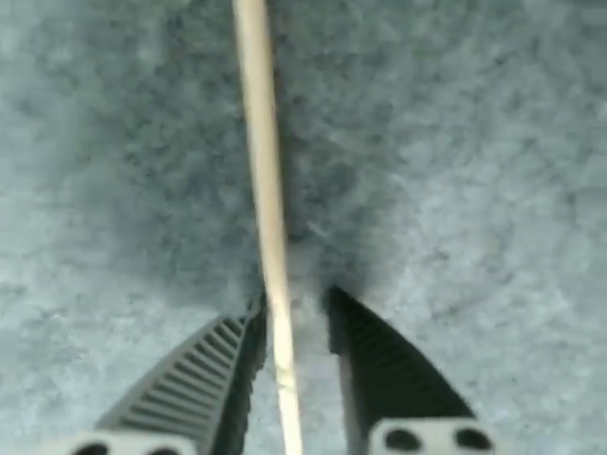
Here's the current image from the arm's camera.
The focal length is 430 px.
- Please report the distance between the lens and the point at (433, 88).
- About 10.5 centimeters from the camera.
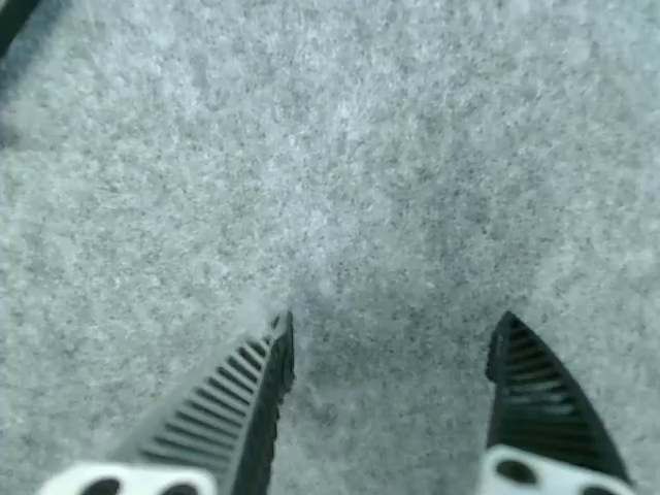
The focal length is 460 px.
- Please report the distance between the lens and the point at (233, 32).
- About 12.4 centimeters from the camera.
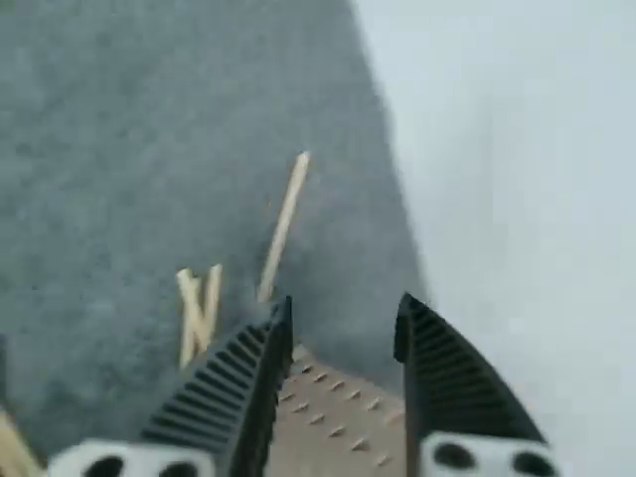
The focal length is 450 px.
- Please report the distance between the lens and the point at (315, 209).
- About 34.5 centimeters from the camera.
